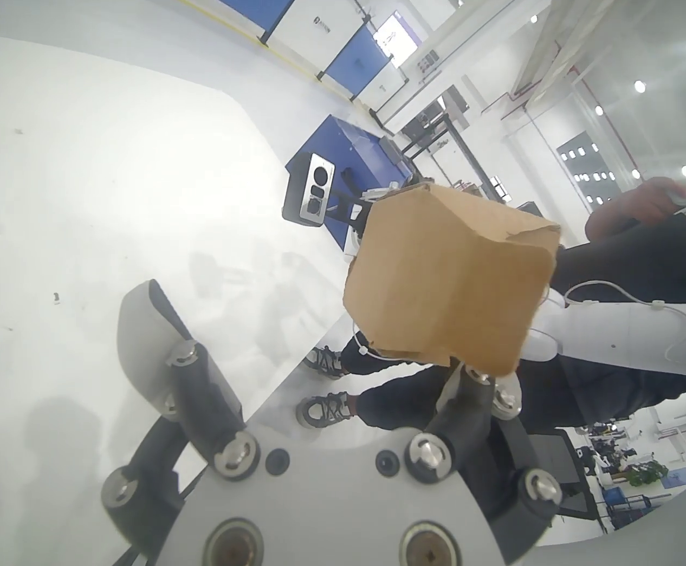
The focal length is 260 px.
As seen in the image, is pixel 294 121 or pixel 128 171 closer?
pixel 128 171

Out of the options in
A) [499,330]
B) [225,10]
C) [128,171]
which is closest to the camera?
[499,330]

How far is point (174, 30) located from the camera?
1.848 metres

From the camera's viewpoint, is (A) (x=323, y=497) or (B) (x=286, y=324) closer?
(A) (x=323, y=497)

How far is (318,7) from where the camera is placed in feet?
10.024

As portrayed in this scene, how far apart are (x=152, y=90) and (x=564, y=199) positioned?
7.136m

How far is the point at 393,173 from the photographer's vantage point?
35.65 inches

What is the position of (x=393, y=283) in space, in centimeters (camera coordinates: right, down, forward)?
(2.4, 0.0, 12.6)

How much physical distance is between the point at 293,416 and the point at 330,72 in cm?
500.2

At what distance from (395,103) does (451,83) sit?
111.6 cm

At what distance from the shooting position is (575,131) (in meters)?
5.161

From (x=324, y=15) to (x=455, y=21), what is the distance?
2.772 m

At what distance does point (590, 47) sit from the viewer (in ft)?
14.869

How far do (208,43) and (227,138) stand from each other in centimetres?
266.7

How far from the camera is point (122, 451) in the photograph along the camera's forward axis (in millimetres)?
197

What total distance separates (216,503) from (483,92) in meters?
7.678

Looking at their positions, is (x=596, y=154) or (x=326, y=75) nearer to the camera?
(x=326, y=75)

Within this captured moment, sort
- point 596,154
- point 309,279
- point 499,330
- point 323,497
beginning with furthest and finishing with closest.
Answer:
point 596,154 > point 309,279 > point 499,330 > point 323,497

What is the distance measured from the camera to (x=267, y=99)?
2.495 m

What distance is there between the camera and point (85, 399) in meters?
0.196

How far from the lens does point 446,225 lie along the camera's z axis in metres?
0.096

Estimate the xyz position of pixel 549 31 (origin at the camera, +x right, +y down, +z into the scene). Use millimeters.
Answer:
(4123, -4991, 4653)

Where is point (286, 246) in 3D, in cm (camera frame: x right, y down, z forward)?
(-11.0, -7.2, 50.1)
